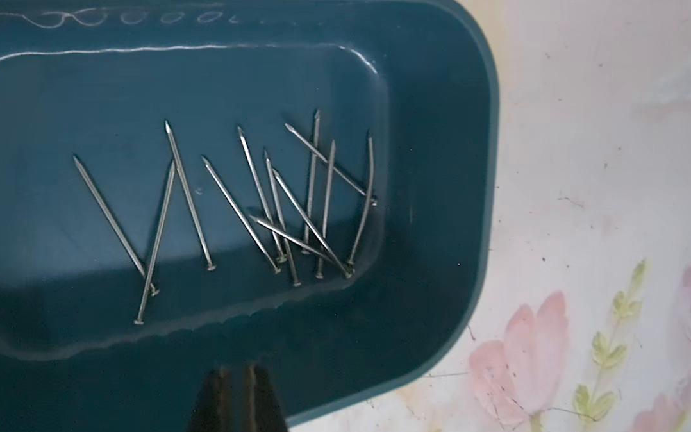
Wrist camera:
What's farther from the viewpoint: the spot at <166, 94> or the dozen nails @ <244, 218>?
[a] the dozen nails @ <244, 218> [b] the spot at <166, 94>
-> [a] the dozen nails @ <244, 218>
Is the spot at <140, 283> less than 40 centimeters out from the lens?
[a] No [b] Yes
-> [b] Yes
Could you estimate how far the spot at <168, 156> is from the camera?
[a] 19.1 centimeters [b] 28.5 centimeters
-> [a] 19.1 centimeters
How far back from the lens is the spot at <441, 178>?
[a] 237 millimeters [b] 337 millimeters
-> [a] 237 millimeters
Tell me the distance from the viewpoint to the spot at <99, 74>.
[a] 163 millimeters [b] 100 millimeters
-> [a] 163 millimeters
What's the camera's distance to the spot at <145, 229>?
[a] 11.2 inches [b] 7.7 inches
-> [b] 7.7 inches
